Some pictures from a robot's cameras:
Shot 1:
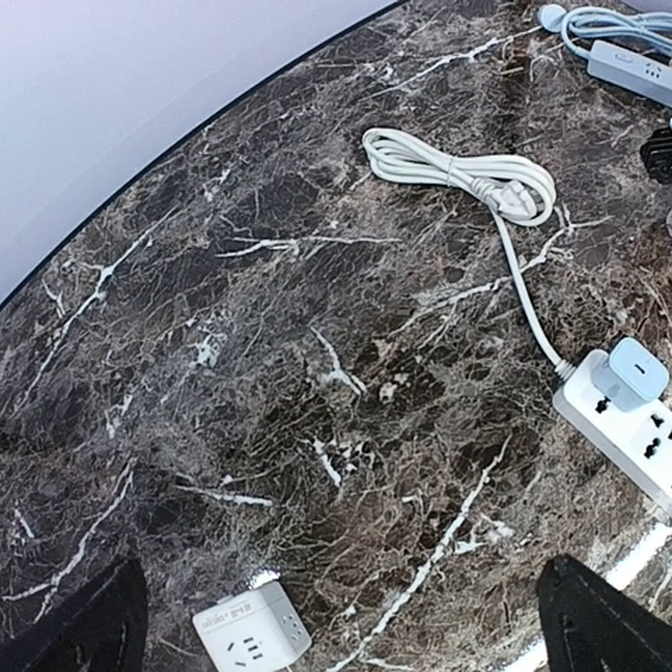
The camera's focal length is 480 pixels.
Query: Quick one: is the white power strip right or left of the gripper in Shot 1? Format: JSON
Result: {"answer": "right"}
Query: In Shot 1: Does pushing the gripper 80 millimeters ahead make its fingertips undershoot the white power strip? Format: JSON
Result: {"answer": true}
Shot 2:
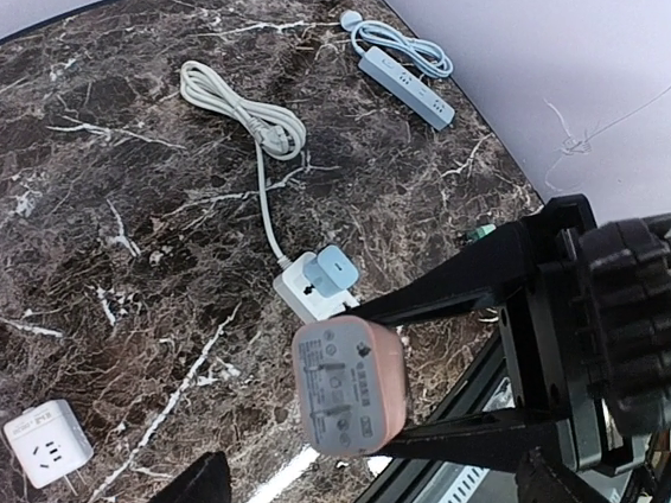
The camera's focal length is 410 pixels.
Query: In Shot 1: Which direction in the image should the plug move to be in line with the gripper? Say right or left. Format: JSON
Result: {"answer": "left"}
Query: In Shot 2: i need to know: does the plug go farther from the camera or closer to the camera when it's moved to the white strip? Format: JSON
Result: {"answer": "farther"}
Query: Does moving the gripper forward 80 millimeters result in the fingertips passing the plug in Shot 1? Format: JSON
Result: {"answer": false}
